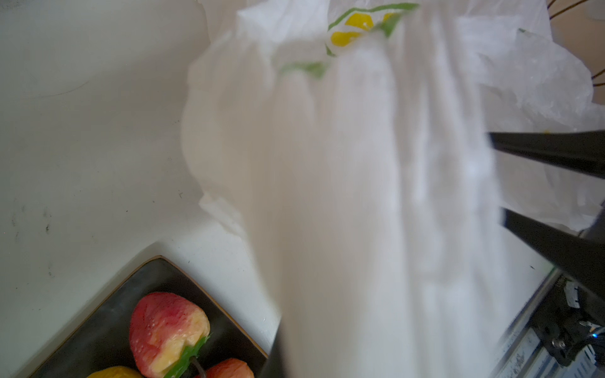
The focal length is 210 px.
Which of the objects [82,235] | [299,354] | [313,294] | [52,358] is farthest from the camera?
[82,235]

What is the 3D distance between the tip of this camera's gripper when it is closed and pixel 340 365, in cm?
3.2

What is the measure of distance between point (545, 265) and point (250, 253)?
461 millimetres

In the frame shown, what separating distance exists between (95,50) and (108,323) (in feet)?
0.966

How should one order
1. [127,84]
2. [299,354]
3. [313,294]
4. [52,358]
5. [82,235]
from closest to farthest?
[299,354], [313,294], [52,358], [82,235], [127,84]

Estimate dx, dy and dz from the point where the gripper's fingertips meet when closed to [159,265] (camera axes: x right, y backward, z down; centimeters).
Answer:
(-14.2, -11.8, 2.1)

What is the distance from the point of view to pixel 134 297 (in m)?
0.207

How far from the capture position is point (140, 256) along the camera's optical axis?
0.228 meters

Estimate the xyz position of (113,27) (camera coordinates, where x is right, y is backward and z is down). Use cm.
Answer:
(-24.1, -27.0, -19.3)

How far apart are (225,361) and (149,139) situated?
24.2 cm

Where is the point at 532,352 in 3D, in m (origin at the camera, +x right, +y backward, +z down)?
(0.332, -0.303, 0.220)

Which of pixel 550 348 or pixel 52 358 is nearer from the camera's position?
pixel 52 358

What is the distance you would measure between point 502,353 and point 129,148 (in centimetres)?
55.1

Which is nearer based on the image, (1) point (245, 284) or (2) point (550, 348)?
(1) point (245, 284)

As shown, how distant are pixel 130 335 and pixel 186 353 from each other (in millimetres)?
55

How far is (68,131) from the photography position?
237mm

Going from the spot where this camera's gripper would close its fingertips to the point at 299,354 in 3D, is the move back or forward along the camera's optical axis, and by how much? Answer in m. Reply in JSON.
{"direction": "back", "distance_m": 0.027}

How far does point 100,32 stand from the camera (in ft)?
0.869

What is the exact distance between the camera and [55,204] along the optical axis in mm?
222

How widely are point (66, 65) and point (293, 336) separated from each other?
37.8cm

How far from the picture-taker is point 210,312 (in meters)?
0.218

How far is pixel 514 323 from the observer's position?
307 mm

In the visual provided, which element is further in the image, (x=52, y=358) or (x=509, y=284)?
(x=509, y=284)

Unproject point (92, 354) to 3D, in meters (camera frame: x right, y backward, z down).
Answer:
(-0.194, -0.195, 0.143)

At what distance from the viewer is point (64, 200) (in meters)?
0.224

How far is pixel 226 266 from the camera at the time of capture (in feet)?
0.796

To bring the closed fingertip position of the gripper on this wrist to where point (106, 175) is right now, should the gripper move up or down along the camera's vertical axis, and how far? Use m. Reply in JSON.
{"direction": "up", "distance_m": 0.065}
